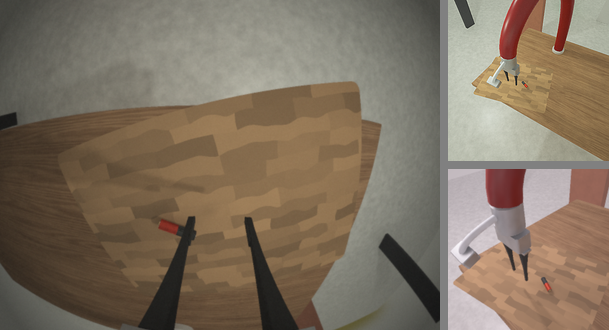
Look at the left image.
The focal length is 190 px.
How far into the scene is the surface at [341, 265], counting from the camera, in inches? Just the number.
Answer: 61.2
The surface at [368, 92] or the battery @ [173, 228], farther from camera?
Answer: surface at [368, 92]
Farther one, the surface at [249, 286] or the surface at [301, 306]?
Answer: surface at [301, 306]
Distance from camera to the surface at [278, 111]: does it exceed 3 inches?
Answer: yes
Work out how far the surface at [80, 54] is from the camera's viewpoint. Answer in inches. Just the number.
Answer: 31.6
